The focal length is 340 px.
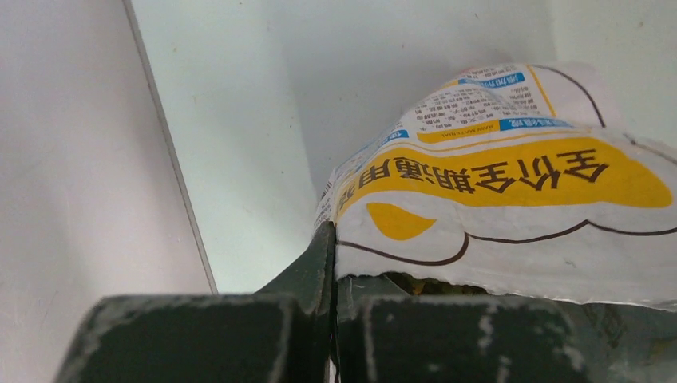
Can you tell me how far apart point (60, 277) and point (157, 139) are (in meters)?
0.212

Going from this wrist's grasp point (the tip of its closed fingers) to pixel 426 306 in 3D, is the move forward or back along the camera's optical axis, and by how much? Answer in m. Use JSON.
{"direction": "back", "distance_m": 0.116}

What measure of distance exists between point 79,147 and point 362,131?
0.309 m

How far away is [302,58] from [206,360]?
39.5 cm

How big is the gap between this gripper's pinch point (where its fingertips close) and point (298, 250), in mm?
321

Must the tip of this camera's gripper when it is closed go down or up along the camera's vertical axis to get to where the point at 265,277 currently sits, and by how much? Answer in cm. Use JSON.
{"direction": "down", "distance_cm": 10.2}

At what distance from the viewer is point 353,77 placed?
1.253 ft

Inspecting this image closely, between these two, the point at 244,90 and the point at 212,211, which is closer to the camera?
the point at 244,90

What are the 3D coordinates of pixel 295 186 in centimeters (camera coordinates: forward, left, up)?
(43.4, 5.7, 0.8)

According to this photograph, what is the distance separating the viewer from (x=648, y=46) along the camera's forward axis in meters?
0.318

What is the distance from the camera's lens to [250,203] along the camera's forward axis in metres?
0.454

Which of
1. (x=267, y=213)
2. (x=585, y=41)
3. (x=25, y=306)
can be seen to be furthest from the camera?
(x=267, y=213)

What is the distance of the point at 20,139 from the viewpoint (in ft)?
1.026

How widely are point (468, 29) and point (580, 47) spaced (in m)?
0.108

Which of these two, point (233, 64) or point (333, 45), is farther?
point (233, 64)

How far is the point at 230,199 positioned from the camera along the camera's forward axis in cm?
45.9

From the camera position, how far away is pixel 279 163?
429mm

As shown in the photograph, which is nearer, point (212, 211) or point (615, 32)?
point (615, 32)

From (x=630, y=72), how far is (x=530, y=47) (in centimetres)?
9.5

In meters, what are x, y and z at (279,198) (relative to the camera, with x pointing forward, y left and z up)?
(0.443, 0.080, -0.008)

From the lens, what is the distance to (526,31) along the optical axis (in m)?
0.335

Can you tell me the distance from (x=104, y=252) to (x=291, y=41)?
319mm

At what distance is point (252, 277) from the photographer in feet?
1.599

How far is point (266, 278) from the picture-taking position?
48.3cm

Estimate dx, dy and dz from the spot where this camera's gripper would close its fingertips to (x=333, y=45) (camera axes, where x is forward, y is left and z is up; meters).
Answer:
(0.227, 0.006, 0.180)

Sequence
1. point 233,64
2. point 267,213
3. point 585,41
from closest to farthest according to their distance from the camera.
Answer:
point 585,41
point 233,64
point 267,213

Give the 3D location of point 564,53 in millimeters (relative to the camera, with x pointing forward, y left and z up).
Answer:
(333, -220, 136)
